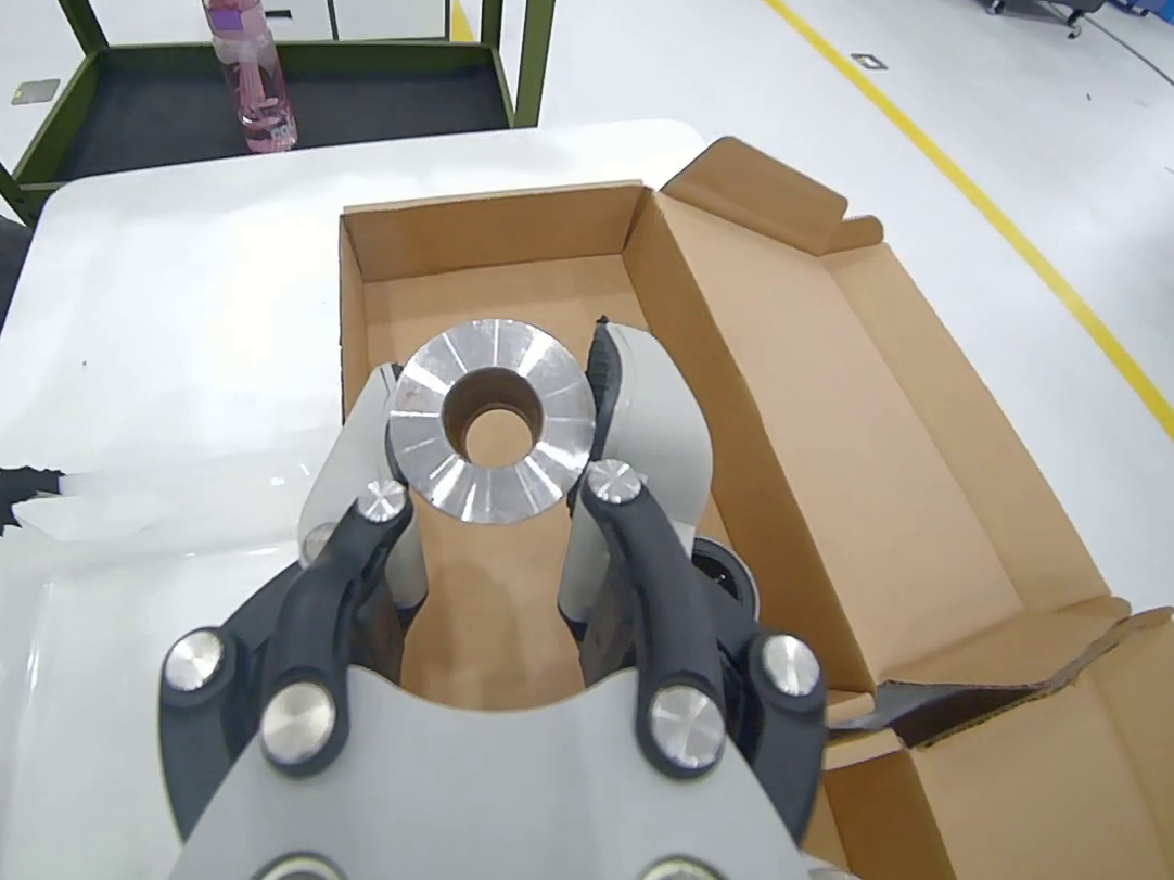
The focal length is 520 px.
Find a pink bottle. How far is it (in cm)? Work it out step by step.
Location: (246, 52)
Edges: (225, 72), (277, 55)
Size in the image = sqrt((277 - 225)^2 + (72 - 55)^2) = 55 px
Real size: about 7.2 cm
Depth = focal length * real size / size in the image = 520 * 7.2 / 55 = 68.1 cm
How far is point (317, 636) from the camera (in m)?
0.067
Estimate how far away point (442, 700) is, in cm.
25.5
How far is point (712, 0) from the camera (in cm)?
207.5
